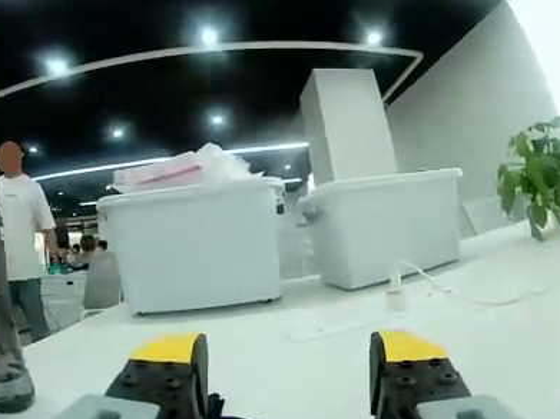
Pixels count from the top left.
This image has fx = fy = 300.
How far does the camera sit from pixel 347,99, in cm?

about 303.3 cm

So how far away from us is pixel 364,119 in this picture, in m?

about 3.022 m

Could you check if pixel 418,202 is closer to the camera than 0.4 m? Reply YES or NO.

NO

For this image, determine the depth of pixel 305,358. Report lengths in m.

about 0.320 m

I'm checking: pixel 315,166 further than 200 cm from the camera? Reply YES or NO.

YES

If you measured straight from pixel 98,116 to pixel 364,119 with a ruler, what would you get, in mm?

about 3462 mm

